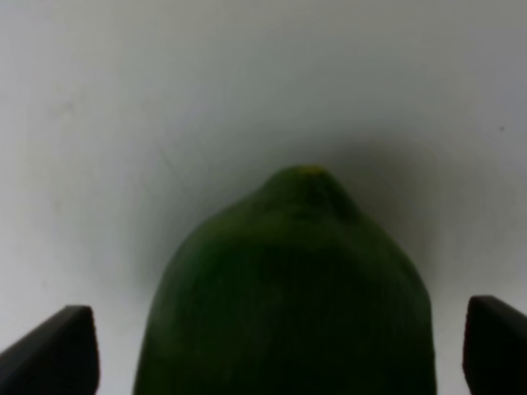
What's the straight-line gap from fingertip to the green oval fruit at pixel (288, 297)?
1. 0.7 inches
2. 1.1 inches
2. 1.1 inches

